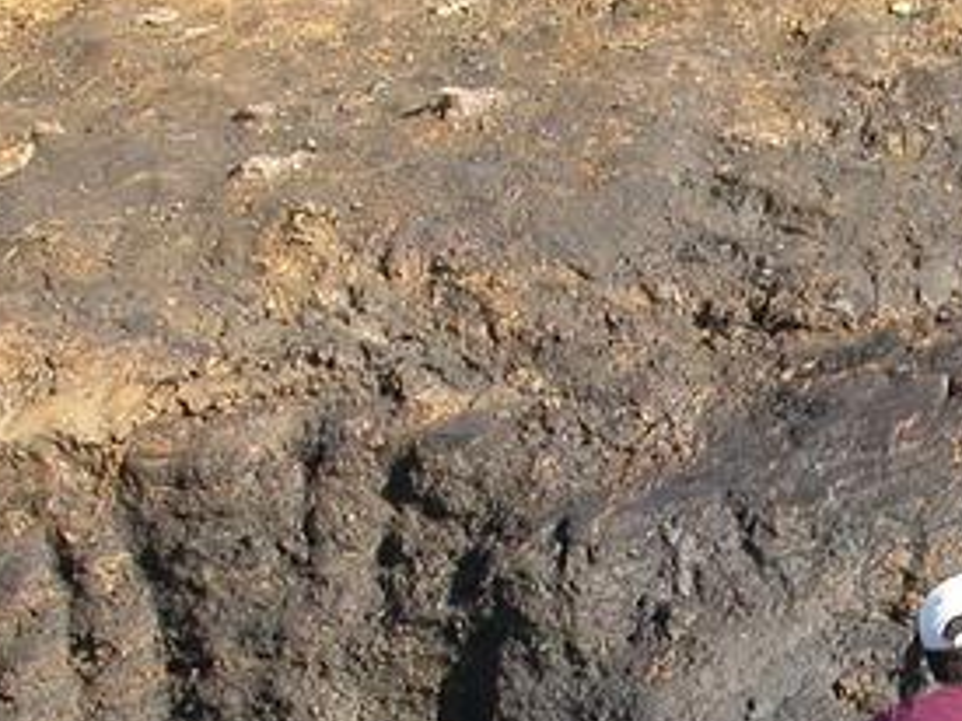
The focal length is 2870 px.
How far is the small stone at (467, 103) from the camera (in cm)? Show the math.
Edge pixels: (429, 103), (504, 105)
Real size ~ 18.4 cm
Size in the image = sqrt((504 - 429)**2 + (105 - 103)**2) = 75 px
Distance from the camera = focal length * real size / size in the image = 2870 * 18.4 / 75 = 704.1 cm
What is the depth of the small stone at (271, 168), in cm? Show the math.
Edge pixels: (232, 171), (308, 164)
Real size ~ 18.5 cm
Size in the image = sqrt((308 - 232)**2 + (171 - 164)**2) = 76 px
Distance from the camera = focal length * real size / size in the image = 2870 * 18.5 / 76 = 698.6 cm
